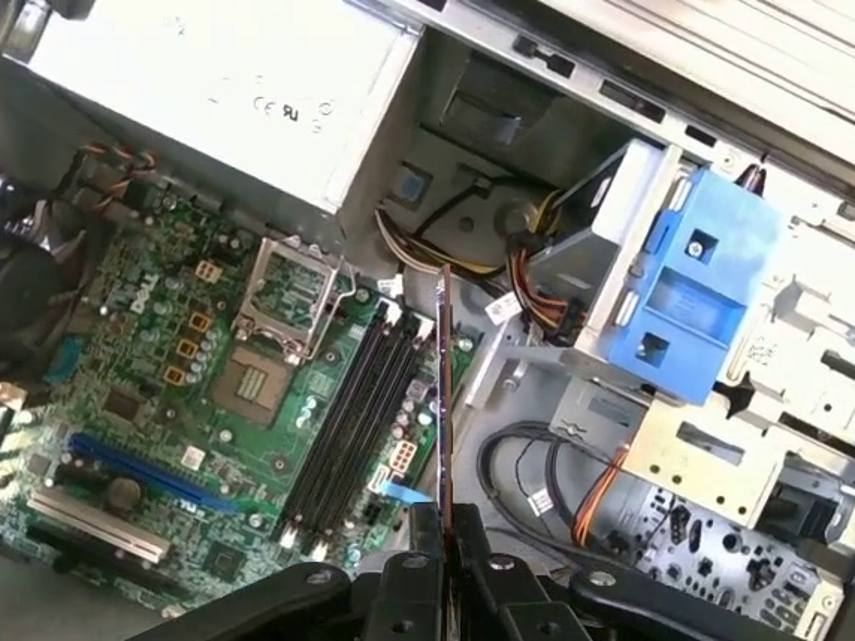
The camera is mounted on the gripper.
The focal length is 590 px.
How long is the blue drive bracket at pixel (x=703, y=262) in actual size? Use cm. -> 8.2 centimetres
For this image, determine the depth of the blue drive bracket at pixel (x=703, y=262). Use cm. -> 22.5 centimetres
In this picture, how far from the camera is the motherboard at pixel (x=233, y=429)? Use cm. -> 36.9 centimetres
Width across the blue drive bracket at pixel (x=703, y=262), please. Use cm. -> 4.4 centimetres
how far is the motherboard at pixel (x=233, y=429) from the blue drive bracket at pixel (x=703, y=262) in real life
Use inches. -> 10.9 inches
